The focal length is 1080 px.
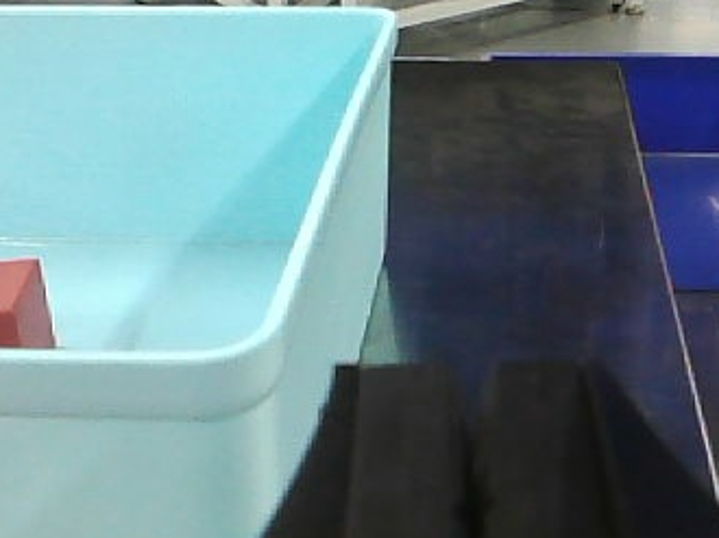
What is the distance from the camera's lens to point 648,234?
0.46m

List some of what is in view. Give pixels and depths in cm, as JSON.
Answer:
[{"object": "light-blue tub", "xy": [77, 530], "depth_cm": 24.2}]

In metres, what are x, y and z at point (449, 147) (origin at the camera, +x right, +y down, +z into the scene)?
(0.046, -0.062, 0.549)

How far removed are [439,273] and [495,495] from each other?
346 mm

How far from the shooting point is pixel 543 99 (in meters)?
0.59

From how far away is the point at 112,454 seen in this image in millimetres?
229

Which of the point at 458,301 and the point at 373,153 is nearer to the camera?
the point at 373,153

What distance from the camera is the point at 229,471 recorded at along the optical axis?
23.0cm

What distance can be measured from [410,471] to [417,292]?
33.0cm

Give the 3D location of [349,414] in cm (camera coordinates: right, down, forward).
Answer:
(-0.1, 1.4, 10.7)

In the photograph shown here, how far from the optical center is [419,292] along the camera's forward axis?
426 mm

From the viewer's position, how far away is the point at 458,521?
9.1 centimetres

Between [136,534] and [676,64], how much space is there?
4.126 feet

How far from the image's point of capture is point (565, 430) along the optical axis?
0.10 m

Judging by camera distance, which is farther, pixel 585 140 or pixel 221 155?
pixel 585 140

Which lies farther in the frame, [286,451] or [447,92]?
[447,92]

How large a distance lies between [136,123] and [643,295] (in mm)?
213

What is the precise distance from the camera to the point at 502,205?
0.49 m
